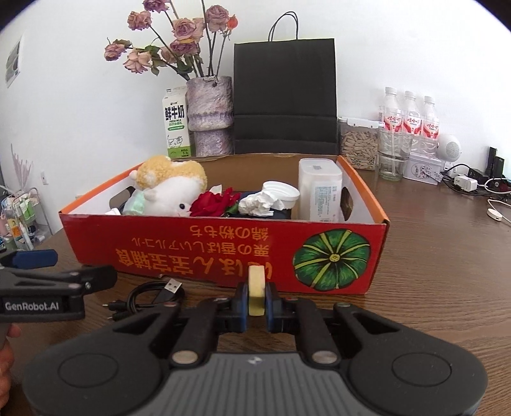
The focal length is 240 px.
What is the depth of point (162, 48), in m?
0.480
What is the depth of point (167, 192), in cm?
24.7
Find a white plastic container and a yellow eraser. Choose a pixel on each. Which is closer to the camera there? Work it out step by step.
White plastic container: pixel (320, 178), depth ~ 21.5 cm
Yellow eraser: pixel (256, 272), depth ~ 13.1 cm
Depths: 13.1 < 21.5
Closer: yellow eraser
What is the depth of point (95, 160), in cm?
85.3
